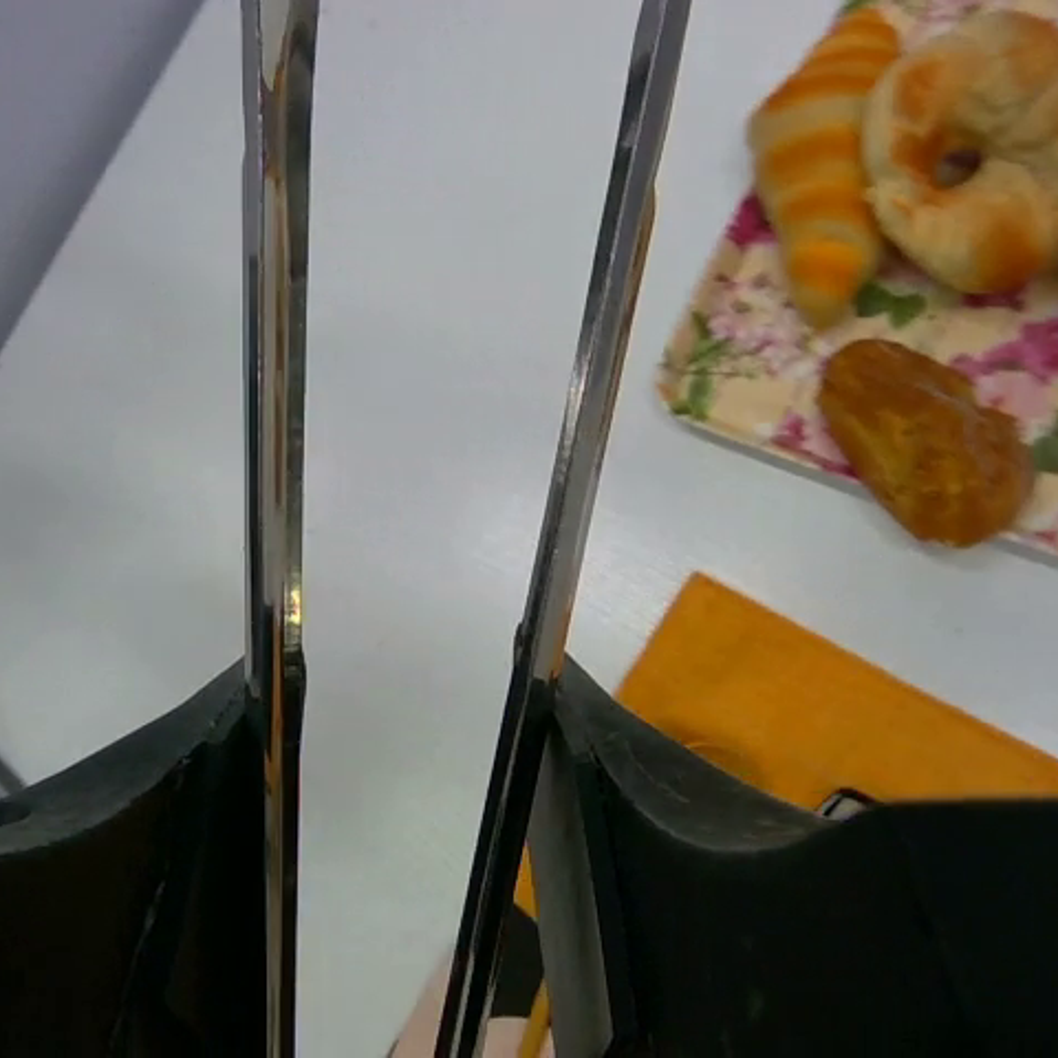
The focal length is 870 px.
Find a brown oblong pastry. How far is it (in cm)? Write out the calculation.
Position in the image: (926, 437)
Endpoints: (838, 352), (1011, 525)
Apparent size = √((1011 - 838)² + (525 - 352)²) = 245 px
Actual size ≈ 10.1 cm
Depth = focal length × actual size / apparent size = 870 × 10.1 / 245 = 35.9 cm
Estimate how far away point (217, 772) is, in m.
0.09
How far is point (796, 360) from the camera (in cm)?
41.3
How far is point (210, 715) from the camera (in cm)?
10.3
